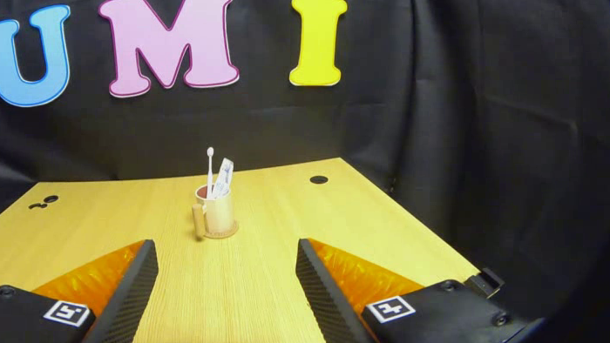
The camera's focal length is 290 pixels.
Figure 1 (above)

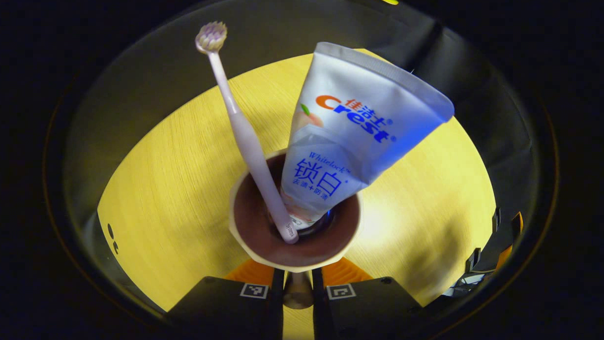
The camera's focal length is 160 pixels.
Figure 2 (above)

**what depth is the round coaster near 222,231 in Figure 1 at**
59.9 centimeters

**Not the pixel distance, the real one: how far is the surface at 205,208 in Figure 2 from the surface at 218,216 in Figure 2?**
2.4 centimeters

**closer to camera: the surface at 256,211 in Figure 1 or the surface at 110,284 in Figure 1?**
The surface at 110,284 in Figure 1

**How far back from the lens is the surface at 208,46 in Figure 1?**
62.8 centimeters

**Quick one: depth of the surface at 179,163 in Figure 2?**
19.6 centimeters

